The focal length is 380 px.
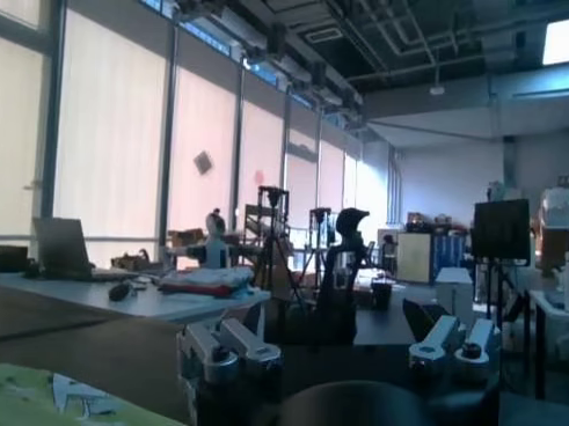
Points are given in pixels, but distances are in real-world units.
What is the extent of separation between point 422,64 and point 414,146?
6.410 ft

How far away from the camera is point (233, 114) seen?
5.659 meters

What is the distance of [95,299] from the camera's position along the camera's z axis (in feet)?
4.145

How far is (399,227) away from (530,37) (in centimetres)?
380.6

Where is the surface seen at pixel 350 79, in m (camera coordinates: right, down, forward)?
(1.163, -2.338, 6.634)

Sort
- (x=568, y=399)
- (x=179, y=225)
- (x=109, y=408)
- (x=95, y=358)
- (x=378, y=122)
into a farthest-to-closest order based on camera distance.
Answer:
(x=378, y=122) > (x=179, y=225) > (x=568, y=399) > (x=95, y=358) > (x=109, y=408)

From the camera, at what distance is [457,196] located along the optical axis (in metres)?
7.107

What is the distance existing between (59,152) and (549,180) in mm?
7733

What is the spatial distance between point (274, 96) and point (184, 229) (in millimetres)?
2764

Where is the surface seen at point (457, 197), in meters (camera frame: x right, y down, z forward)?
(3.328, -0.302, 7.104)

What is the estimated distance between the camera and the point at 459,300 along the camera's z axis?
117.6cm

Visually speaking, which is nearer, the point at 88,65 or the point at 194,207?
the point at 88,65

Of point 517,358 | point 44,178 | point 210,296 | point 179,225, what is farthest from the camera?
point 179,225

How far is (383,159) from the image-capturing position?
7469 millimetres

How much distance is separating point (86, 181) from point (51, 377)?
385.5 cm

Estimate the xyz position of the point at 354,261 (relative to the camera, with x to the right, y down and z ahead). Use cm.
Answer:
(41.1, 28.2, 221.5)

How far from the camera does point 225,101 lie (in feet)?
18.105

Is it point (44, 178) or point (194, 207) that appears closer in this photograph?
point (44, 178)

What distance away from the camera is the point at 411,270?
710.4 cm

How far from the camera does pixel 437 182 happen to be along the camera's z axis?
724.4 centimetres

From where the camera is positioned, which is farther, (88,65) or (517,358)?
(88,65)

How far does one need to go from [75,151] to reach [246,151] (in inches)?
98.29

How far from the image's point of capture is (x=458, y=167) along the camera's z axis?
7140 millimetres
